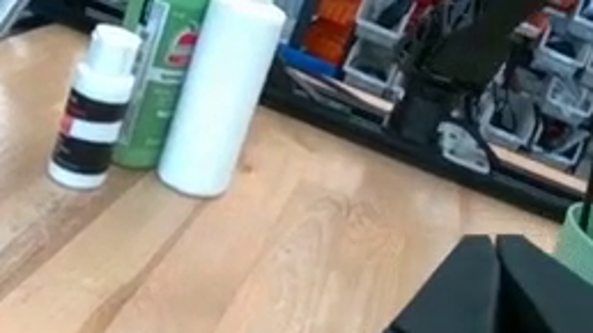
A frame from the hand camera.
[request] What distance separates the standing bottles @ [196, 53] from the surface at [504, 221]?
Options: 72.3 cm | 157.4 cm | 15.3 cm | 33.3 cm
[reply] 33.3 cm
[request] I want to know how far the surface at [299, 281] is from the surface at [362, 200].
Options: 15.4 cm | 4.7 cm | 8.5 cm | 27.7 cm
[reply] 15.4 cm
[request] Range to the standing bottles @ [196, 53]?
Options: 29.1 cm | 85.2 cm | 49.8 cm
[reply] 49.8 cm
